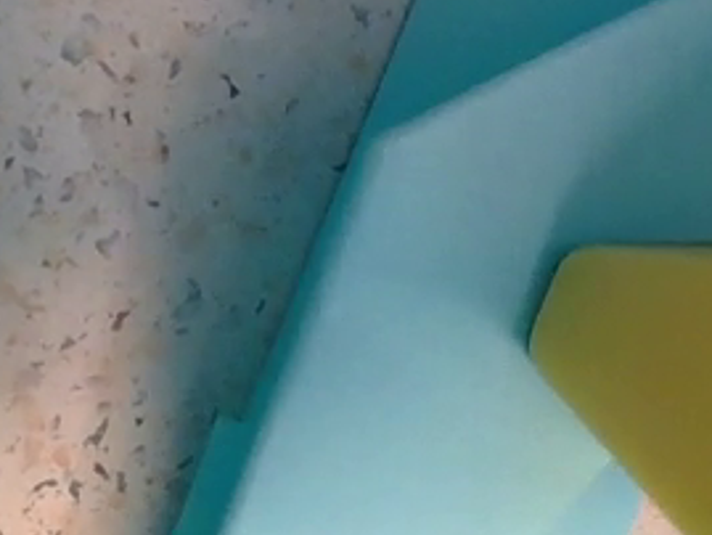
(1) Is pixel [612, 342] further away from the camera than pixel [512, 493]?
1: Yes
2: No
Solution: 2
(2) From this vantage point, how far off is pixel [334, 22]?
1: 73 mm
2: 137 mm
Solution: 2
(3) How far does pixel [178, 146] lie from the point of view of this shot?
1: 125 mm
2: 60 mm
3: 29 mm
4: 14 mm
Solution: 1
(4) Please report the distance between the lens and pixel [385, 75].
1: 84 mm
2: 247 mm
3: 49 mm
4: 144 mm
Solution: 4
(5) Please tell me the depth of pixel [374, 433] as seen from the camera.
1: 91 mm
2: 135 mm
3: 199 mm
Solution: 2
(6) Determine whether pixel [673, 96] is located at a distance greater than 70 mm from the camera.
1: No
2: Yes
Solution: 2
